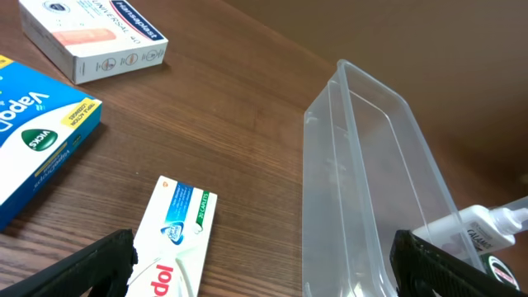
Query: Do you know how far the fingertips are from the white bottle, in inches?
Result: 13.3 inches
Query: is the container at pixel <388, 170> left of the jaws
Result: no
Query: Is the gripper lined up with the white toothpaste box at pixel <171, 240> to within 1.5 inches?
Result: no
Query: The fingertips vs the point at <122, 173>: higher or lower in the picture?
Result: lower
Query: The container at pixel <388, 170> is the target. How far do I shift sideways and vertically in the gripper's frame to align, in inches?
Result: right 6.6 inches; down 4.4 inches
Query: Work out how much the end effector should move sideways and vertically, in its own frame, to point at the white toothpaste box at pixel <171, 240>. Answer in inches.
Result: left 2.6 inches; down 2.8 inches
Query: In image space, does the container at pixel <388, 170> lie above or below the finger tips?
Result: above
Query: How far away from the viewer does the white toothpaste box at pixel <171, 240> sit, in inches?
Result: 7.5 inches
